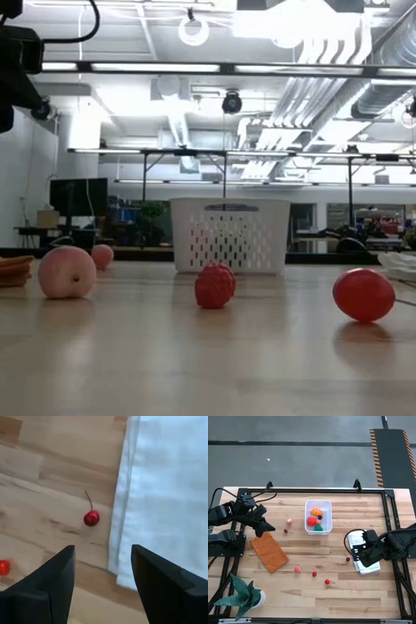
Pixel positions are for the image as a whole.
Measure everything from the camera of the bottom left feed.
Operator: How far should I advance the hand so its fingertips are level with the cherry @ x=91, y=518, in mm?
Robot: Around 150 millimetres.
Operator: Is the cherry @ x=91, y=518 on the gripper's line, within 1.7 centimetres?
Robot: Nope.
